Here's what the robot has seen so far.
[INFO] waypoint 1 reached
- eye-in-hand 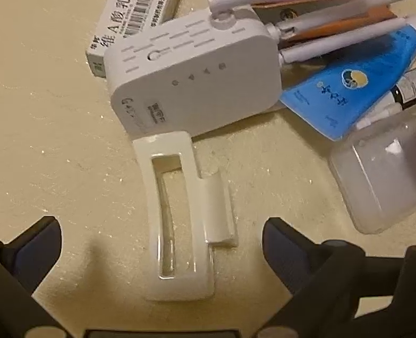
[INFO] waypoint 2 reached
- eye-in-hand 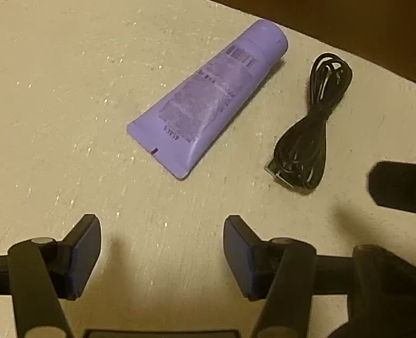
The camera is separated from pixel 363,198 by 234 mm.
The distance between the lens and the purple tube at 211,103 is 224 mm.
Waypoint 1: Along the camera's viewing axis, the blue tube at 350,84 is 232 mm out.
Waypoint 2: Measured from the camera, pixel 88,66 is 241 mm away.
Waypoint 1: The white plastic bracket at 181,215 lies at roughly 216 mm from the camera.
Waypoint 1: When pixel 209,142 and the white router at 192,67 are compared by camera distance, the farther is pixel 209,142.
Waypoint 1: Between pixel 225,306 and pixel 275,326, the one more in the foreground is pixel 275,326.
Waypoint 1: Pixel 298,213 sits 228 mm from the camera.
